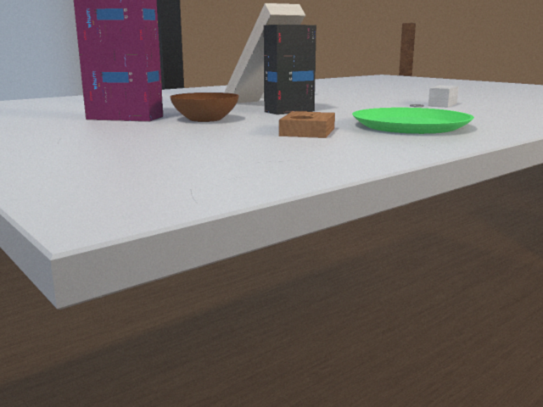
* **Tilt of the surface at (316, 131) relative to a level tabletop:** 90°
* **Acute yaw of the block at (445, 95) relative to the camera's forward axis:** 32°
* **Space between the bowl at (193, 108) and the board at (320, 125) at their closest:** 3.2 in
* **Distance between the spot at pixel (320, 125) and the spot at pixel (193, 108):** 6.7 in
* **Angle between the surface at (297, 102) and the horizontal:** 90°
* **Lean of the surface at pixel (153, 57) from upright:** 0°
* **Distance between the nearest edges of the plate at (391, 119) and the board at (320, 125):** 0.9 in
